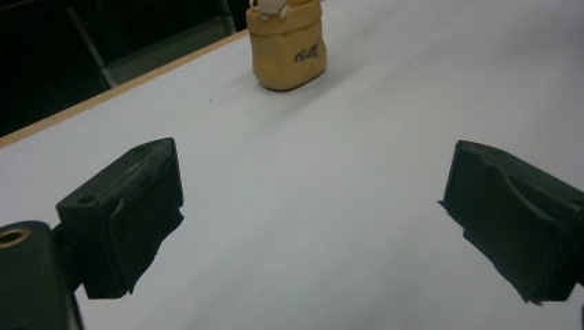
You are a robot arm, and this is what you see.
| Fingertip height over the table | 7.4 centimetres |
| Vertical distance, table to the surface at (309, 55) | 3.1 centimetres |
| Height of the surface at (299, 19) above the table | 6.9 centimetres |
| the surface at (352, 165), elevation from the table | 0.0 centimetres |
